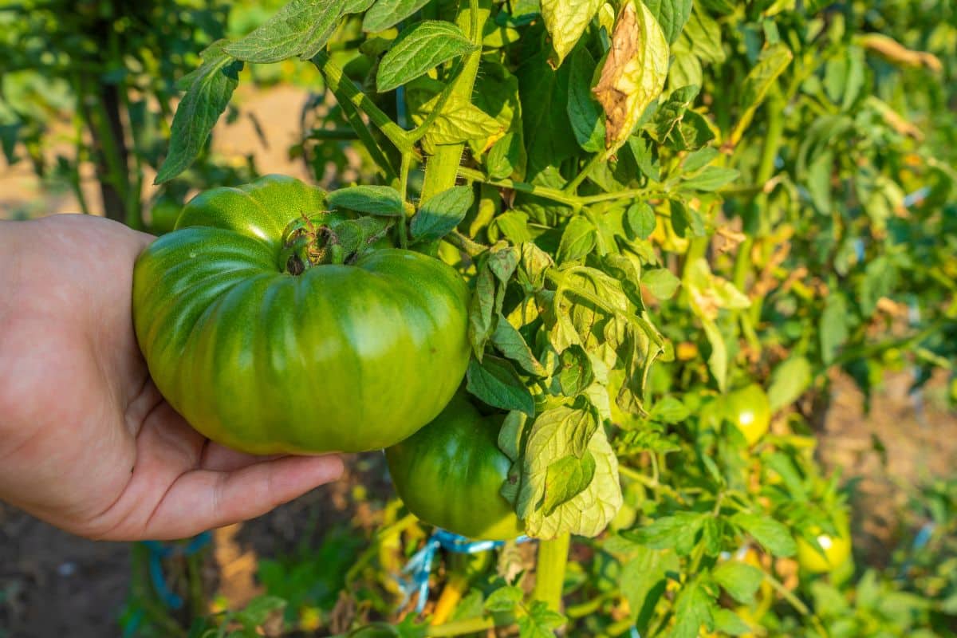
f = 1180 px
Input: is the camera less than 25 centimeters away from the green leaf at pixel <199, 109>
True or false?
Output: False
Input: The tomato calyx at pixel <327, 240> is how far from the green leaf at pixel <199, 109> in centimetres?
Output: 6.5
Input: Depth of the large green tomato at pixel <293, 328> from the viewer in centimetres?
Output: 39.0
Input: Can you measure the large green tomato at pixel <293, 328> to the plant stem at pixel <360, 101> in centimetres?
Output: 9.1
